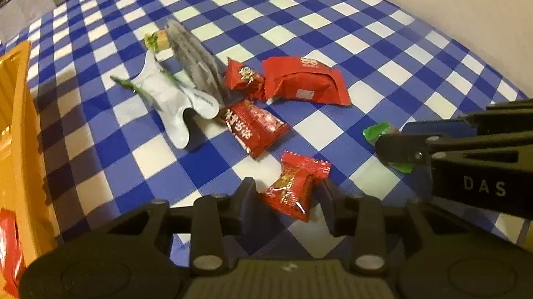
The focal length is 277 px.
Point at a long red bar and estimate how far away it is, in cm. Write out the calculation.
Pixel: (252, 126)
Edges: (237, 138), (267, 110)
Size in the image = √((267 - 237)² + (138 - 110)²) = 41 px
Real size ≈ 2.8 cm
Depth = focal length × real size / size in the image = 277 × 2.8 / 41 = 18.9 cm
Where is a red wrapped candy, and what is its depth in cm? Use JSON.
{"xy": [296, 184], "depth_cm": 15.4}
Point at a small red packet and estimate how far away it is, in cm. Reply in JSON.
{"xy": [243, 74], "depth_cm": 20.7}
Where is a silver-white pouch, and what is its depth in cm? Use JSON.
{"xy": [167, 96], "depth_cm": 18.7}
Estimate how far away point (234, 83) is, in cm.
20.0
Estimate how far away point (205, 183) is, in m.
0.171
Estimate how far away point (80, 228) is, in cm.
13.7
